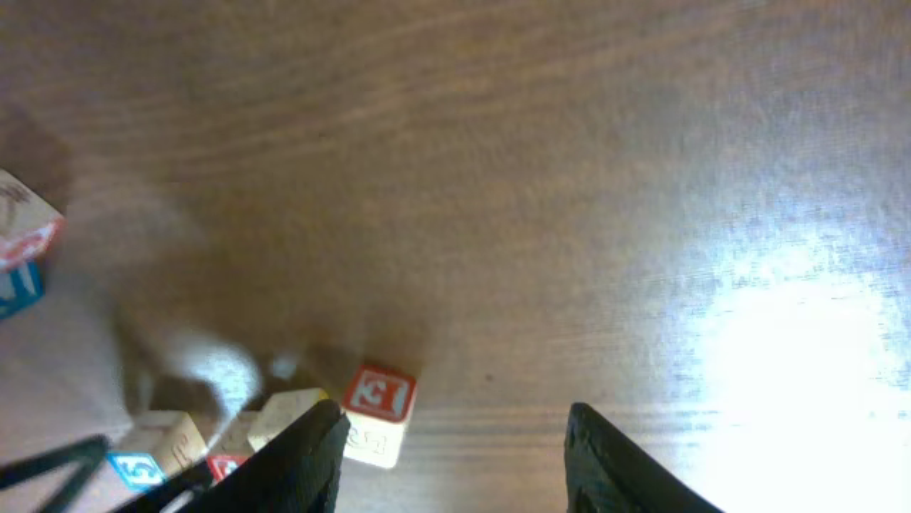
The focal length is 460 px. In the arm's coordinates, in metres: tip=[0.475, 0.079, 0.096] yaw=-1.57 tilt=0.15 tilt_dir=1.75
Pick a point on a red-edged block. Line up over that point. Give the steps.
Red-edged block: at (380, 391)
Where the gripper would land: (490, 232)
Error right in the image ≈ -0.047 m
Error up in the image ≈ -0.080 m
Image right, in the arm's axes = (cos(yaw), sin(yaw)) = (cos(-1.57), sin(-1.57)) = (0.001, -1.000)
Image up, in the arm's axes = (-sin(yaw), cos(yaw)) = (1.000, 0.001)
Move = error right · image right + error up · image up = -0.047 · (0.001, -1.000) + (-0.080) · (1.000, 0.001) = (-0.080, 0.047) m
Target = tip + move = (0.475, 0.079) + (-0.080, 0.047) = (0.395, 0.126) m
Distance to move = √((-0.080)² + 0.047²) = 0.093 m
Lined up before moving (within 0.02 m)? 0.093 ≥ 0.02, so no
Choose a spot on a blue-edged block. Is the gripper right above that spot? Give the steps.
Blue-edged block: at (26, 287)
Where the gripper would land: (490, 232)
Error right in the image ≈ -0.229 m
Error up in the image ≈ -0.043 m
Image right, in the arm's axes = (cos(yaw), sin(yaw)) = (cos(-1.57), sin(-1.57)) = (0.001, -1.000)
Image up, in the arm's axes = (-sin(yaw), cos(yaw)) = (1.000, 0.001)
Move = error right · image right + error up · image up = -0.229 · (0.001, -1.000) + (-0.043) · (1.000, 0.001) = (-0.043, 0.229) m
Target = tip + move = (0.475, 0.079) + (-0.043, 0.229) = (0.432, 0.308) m
Distance to move = √((-0.043)² + 0.229²) = 0.233 m
Lined up (within 0.02 m)? 0.233 ≥ 0.02, so no
